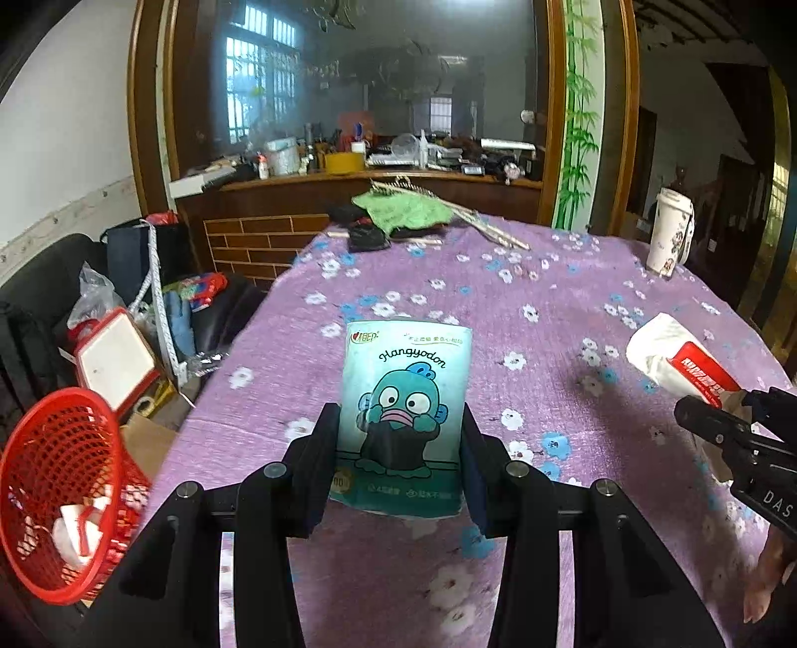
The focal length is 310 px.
Prompt: 3 inches wide hole, the teal tissue pack pass or not
Write 1 for yes and 0 for no.
Response: 1

